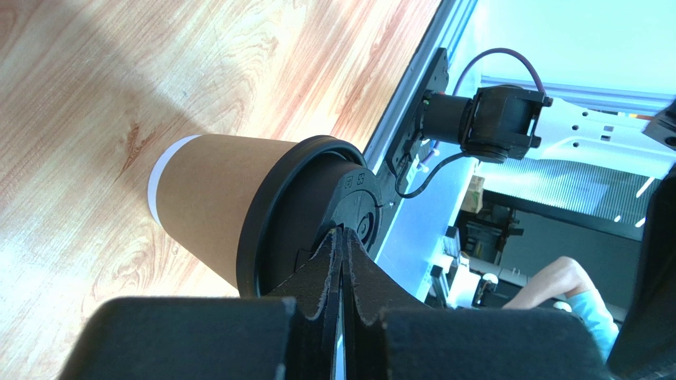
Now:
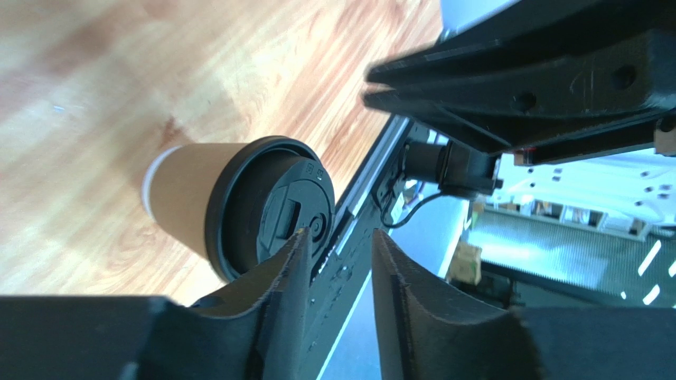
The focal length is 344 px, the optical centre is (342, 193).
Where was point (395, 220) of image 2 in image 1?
[409, 185]
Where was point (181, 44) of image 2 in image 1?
[133, 17]
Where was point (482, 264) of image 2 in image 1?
[485, 193]
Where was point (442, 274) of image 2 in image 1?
[451, 221]
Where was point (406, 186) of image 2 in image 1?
[422, 143]
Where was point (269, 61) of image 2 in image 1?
[260, 22]
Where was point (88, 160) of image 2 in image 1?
[24, 208]
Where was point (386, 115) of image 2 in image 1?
[403, 66]
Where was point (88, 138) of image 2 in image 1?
[16, 179]
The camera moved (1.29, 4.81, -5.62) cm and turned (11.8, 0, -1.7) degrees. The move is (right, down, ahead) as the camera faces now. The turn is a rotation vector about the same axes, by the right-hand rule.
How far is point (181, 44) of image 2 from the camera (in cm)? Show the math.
Same point in image 1: (133, 17)
Lens distortion: small
With the camera's turn undone = (133, 17) rotated by (-11.8, 0, 1.7) degrees = (153, 93)
Parallax in y = 93 - 44 = 49 px
Pixels from centre = 93 - 193 = -100 px
Depth = (focal length * move down - pixels from centre * move ahead) / parallax = (344 * 4.81 - (-100) * (-5.62)) / 49 = (1654.64 - 562) / 49 = 1092.64 / 49 = 22.3 cm
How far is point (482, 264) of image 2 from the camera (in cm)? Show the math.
Same point in image 1: (485, 193)
Lens distortion: small
With the camera's turn undone = (485, 193) rotated by (-11.8, 0, 1.7) degrees = (487, 269)
Parallax in x = 487 - 482 = 5 px, too small to triangulate
Depth ~ 423.1 cm
